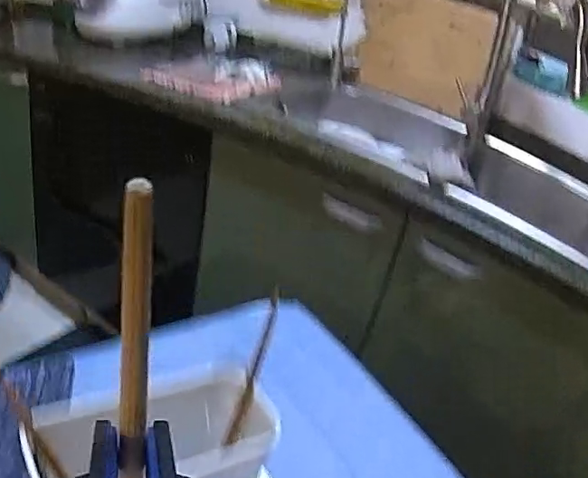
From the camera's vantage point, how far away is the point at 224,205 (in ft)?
3.577

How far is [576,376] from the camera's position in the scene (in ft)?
2.585

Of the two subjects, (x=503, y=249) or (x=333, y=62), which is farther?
(x=333, y=62)

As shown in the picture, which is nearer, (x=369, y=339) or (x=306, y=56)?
(x=369, y=339)

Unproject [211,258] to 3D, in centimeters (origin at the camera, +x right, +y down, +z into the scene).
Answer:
(-17.4, 4.1, 116.5)

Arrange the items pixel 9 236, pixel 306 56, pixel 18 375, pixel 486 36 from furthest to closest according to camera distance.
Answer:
pixel 9 236 > pixel 306 56 > pixel 486 36 > pixel 18 375

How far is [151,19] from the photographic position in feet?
4.568

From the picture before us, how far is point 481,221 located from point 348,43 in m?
0.723

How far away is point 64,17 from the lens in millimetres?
1580

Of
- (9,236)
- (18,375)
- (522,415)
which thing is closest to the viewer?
(18,375)

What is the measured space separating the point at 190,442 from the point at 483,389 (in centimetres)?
68.9

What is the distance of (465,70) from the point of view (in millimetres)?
1249

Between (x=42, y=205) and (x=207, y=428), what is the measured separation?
4.283ft

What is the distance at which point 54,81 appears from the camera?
4.022 ft

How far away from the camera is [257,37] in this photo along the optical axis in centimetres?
152.8

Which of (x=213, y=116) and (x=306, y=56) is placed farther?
(x=306, y=56)

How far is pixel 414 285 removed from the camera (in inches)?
36.12

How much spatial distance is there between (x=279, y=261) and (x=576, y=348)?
0.567 m

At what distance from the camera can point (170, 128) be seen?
1.088 metres

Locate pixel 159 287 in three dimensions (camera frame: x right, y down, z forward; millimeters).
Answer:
(-320, 115, 1298)

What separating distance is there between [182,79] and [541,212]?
2.502 feet

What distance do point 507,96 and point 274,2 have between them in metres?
0.666

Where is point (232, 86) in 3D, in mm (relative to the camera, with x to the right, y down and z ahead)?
(-116, -316, 1128)
